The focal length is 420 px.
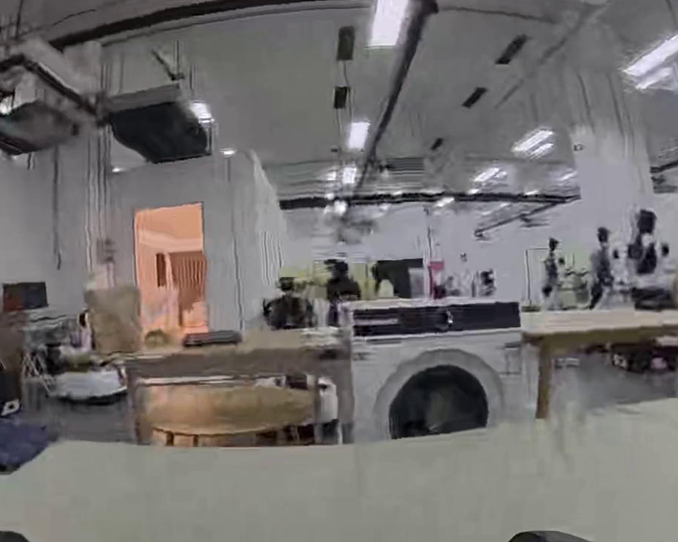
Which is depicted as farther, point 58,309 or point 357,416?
point 58,309

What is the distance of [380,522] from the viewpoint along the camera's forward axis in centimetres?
52.9

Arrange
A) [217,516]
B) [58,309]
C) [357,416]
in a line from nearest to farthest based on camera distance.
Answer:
[217,516]
[357,416]
[58,309]

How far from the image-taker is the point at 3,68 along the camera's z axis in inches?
127.86

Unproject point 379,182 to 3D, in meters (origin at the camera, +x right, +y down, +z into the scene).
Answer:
(0.838, -1.771, 8.472)

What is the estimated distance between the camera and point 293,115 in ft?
28.013

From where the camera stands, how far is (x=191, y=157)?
6154 mm

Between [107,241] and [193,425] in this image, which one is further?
[107,241]

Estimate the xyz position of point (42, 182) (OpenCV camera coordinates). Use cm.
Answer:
(-426.3, -146.1, 516.1)

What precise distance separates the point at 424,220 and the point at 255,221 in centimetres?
341.5

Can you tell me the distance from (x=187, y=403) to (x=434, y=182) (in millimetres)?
7785

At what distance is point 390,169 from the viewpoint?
27.855ft

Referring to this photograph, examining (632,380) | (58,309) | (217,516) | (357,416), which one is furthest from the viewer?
(58,309)

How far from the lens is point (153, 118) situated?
4.835m

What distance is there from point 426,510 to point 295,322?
214.7cm

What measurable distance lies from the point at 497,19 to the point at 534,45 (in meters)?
1.180

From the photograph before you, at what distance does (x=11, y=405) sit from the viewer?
8.665 feet

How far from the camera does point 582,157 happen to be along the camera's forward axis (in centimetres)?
614.1

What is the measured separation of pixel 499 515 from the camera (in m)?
0.521

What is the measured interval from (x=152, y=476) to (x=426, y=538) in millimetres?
506

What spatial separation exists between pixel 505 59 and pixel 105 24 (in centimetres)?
697.6

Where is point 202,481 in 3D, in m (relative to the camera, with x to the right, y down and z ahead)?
(-0.235, 0.374, 0.664)

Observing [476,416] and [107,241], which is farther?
[107,241]
